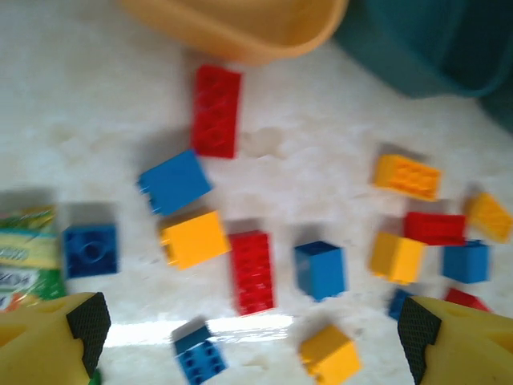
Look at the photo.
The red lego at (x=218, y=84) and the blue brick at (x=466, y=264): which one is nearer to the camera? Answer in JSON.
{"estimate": "red lego"}
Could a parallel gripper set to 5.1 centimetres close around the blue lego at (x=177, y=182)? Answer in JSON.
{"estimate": true}
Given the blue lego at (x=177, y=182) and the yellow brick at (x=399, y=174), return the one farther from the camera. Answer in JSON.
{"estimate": "yellow brick"}
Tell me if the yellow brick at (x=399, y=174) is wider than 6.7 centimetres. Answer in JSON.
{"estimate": false}
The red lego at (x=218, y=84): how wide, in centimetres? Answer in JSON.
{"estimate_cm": 3.1}
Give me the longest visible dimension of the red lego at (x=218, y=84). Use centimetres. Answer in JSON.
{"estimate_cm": 6.3}
